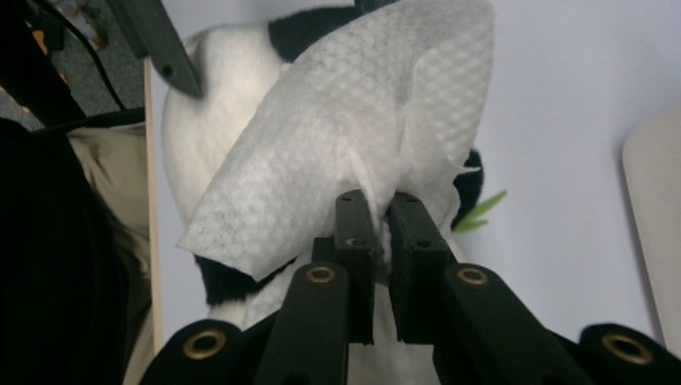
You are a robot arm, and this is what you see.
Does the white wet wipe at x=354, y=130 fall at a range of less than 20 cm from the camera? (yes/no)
Yes.
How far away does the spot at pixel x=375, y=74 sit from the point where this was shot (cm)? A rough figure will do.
11 cm.
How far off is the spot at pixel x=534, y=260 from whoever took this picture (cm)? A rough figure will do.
24 cm.
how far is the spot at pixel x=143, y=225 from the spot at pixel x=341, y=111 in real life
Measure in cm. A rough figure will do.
31 cm.
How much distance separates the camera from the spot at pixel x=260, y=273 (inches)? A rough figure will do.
4 in.
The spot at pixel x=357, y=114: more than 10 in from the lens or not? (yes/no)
No.
